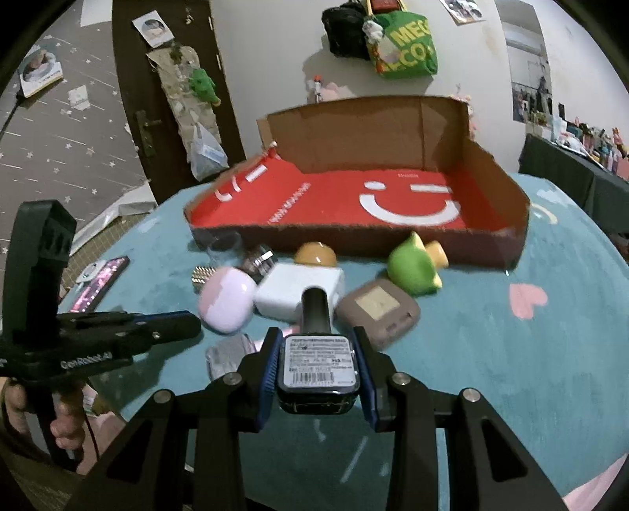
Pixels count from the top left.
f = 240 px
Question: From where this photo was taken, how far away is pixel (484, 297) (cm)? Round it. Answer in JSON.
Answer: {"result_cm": 16}

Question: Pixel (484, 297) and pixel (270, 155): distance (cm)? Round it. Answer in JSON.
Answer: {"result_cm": 41}

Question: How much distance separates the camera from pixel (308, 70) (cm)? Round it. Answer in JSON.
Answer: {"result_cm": 102}

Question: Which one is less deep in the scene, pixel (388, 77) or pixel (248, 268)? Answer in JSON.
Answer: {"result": "pixel (248, 268)"}

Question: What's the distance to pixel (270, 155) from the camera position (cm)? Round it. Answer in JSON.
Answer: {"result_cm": 41}

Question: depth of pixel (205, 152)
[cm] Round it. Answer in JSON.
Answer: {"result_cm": 106}

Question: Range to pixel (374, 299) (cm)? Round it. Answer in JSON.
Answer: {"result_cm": 16}

